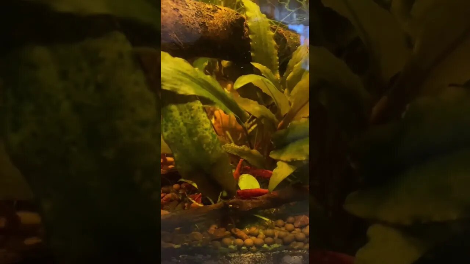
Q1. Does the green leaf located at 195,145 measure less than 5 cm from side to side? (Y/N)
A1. Y

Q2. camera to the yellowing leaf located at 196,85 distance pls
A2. 30 cm

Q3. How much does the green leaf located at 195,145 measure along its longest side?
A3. 8 cm

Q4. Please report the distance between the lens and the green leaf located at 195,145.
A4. 30 cm

